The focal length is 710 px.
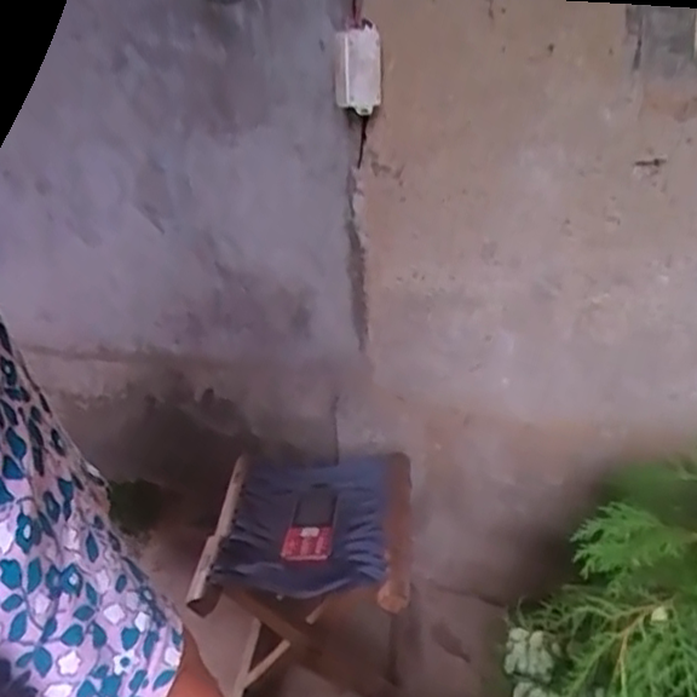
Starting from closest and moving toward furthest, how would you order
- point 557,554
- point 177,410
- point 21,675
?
point 21,675 → point 557,554 → point 177,410

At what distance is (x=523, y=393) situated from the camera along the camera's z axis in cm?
101.3

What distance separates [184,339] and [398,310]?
0.40 metres

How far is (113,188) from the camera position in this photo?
1.17m

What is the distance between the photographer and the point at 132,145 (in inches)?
44.42

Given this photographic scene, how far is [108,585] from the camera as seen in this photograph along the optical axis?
0.24m

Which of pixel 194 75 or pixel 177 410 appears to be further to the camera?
pixel 177 410

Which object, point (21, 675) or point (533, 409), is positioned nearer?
point (21, 675)

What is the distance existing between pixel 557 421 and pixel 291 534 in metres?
0.42

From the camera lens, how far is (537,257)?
0.91m

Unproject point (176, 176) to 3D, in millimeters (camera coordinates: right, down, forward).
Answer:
(-271, -271, 1116)

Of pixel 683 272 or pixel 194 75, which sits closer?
pixel 683 272

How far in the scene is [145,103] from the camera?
3.580 ft

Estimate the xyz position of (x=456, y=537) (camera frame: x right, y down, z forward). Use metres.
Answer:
(0.161, 0.281, 1.055)

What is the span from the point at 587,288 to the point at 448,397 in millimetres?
253

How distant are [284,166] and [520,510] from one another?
23.14 inches

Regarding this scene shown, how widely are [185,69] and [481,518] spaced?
0.78 metres

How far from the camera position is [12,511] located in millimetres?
210

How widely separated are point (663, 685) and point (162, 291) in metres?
0.95

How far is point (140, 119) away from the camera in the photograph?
110.6 centimetres

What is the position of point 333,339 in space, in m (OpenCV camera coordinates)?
(-0.023, -0.014, 1.086)

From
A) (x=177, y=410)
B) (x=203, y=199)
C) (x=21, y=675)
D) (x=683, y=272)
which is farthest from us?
(x=177, y=410)

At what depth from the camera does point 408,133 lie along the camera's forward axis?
947mm
